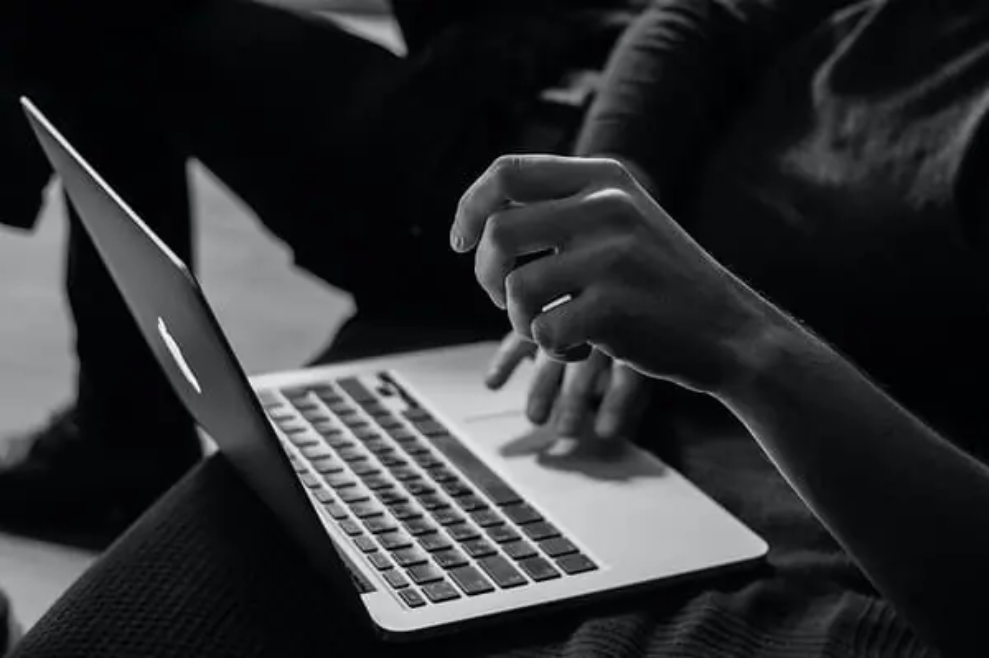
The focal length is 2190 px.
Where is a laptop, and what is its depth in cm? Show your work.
Pixel: (411, 462)
Opposite edges: (22, 99), (734, 568)
Size in pixels = sqrt((734 - 22)**2 + (568 - 99)**2) = 853 px
Actual size ~ 33.3 cm
Depth = focal length * actual size / size in pixels = 2190 * 33.3 / 853 = 85.5 cm
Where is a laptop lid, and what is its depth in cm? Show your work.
Pixel: (190, 350)
Opposite edges: (22, 98), (368, 622)
Size in pixels = sqrt((368 - 22)**2 + (622 - 98)**2) = 628 px
Actual size ~ 23.0 cm
Depth = focal length * actual size / size in pixels = 2190 * 23.0 / 628 = 80.2 cm
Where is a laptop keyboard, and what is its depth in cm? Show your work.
Pixel: (414, 495)
Opposite edges: (259, 393), (543, 581)
Size in pixels = sqrt((543 - 259)**2 + (581 - 393)**2) = 341 px
Actual size ~ 13.4 cm
Depth = focal length * actual size / size in pixels = 2190 * 13.4 / 341 = 86.1 cm
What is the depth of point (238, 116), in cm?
116.7
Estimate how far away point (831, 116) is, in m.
1.003
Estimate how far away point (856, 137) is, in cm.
98.3
